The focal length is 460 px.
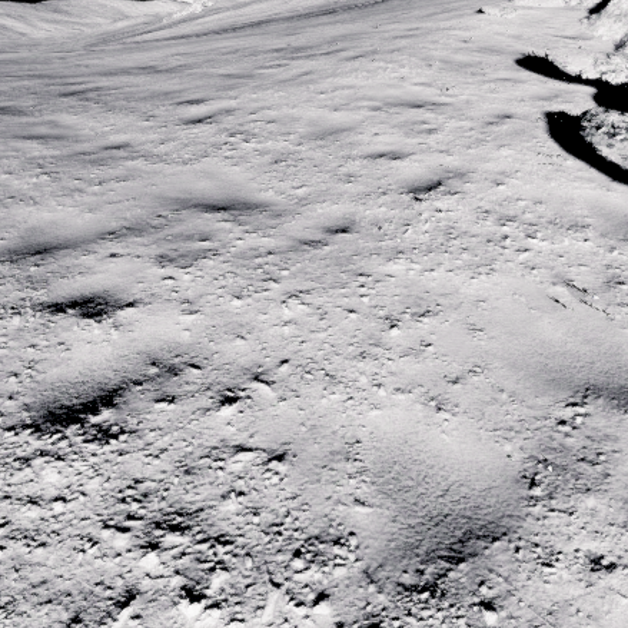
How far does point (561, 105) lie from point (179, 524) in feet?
26.6

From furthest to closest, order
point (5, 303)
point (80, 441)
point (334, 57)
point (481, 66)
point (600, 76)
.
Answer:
1. point (334, 57)
2. point (481, 66)
3. point (600, 76)
4. point (5, 303)
5. point (80, 441)

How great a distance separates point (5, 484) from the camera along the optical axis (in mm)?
2467

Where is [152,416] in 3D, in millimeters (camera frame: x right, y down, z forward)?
(-938, 603, 2777)

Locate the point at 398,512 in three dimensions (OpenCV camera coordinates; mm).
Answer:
(438, 1014, 2313)

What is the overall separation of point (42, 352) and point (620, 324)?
4253mm

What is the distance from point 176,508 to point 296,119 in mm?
6193

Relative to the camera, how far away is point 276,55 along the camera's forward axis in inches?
431

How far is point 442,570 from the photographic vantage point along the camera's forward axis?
210 centimetres

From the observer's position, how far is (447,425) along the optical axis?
272 centimetres

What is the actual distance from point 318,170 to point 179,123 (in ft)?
9.74

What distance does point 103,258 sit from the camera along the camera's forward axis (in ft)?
13.8

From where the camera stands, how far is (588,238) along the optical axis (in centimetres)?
443

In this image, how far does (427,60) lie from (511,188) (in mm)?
5372

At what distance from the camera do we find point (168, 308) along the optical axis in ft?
11.8

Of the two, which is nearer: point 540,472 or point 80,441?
point 540,472

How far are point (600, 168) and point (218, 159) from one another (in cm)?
496

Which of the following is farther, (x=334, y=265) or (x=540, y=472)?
(x=334, y=265)

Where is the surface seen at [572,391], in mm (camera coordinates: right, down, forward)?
(1730, 512, 2921)

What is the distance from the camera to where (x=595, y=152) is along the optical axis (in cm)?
534

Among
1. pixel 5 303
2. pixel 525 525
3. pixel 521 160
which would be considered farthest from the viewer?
pixel 521 160

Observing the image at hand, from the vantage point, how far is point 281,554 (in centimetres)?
217

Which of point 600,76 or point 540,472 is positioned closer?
point 540,472
